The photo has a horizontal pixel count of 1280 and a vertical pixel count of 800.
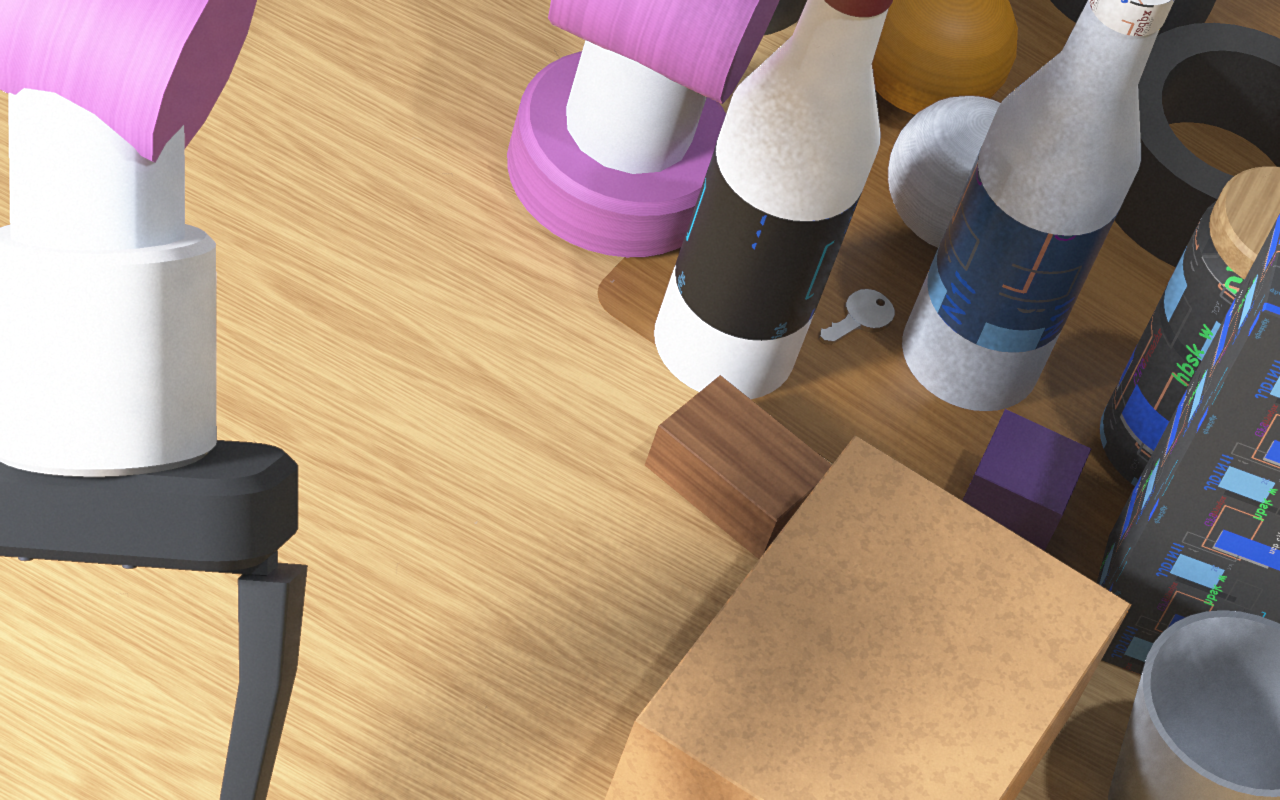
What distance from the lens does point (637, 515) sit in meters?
1.472

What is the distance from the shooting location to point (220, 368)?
147.3 cm

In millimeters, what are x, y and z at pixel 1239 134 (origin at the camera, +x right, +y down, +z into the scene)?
(271, -120, 1672)

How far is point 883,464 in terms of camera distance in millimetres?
1409

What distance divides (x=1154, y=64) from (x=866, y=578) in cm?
35.4

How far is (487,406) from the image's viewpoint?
148.9cm

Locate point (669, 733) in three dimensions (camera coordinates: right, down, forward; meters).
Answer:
(0.010, 0.118, 1.314)

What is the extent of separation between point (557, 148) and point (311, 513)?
0.199 meters

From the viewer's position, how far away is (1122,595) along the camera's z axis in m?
1.441

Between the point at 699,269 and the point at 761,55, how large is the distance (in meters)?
0.199

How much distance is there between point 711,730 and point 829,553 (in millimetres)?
96

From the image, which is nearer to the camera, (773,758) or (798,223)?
(773,758)

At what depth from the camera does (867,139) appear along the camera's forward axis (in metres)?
1.414

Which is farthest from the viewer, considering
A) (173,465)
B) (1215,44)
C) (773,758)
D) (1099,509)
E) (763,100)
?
(1215,44)

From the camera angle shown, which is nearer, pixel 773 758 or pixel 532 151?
pixel 773 758

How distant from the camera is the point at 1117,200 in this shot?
1.450m

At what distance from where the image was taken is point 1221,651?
4.629 ft
